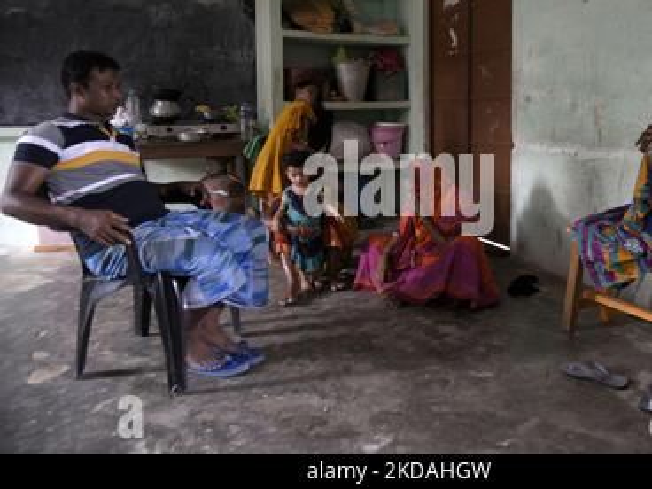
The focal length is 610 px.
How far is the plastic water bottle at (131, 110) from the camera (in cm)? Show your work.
Endpoints: (130, 89), (134, 127)
Actual size ≈ 28.3 cm
Size in the image = √((134 - 130)² + (127 - 89)²) = 38 px
Depth = focal length × actual size / size in the image = 610 × 28.3 / 38 = 454.3 cm
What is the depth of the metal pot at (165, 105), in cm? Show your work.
Endpoints: (165, 88), (165, 123)
Actual size ≈ 26.1 cm
Size in the image = 123 - 88 = 35 px
Depth = focal length × actual size / size in the image = 610 × 26.1 / 35 = 454.9 cm
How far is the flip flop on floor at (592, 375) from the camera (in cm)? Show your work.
Endpoints: (565, 365), (630, 383)
Actual size ≈ 25.9 cm
Size in the image = √((630 - 565)² + (383 - 365)²) = 67 px
Depth = focal length × actual size / size in the image = 610 × 25.9 / 67 = 235.8 cm
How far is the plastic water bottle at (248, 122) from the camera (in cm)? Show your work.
Endpoints: (247, 102), (247, 141)
Actual size ≈ 30.7 cm
Size in the image = 141 - 102 = 39 px
Depth = focal length × actual size / size in the image = 610 × 30.7 / 39 = 480.2 cm
